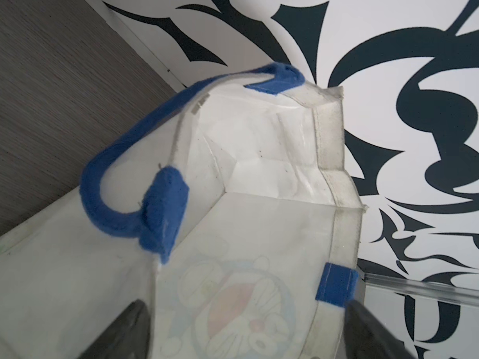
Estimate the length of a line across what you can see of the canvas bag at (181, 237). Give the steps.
True span: about 35.5 cm
Edges: (0, 237), (358, 237)
Span in pixels = 358 - 0 = 358 px
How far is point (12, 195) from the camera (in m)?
0.261
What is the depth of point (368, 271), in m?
0.889
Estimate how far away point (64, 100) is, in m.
0.302
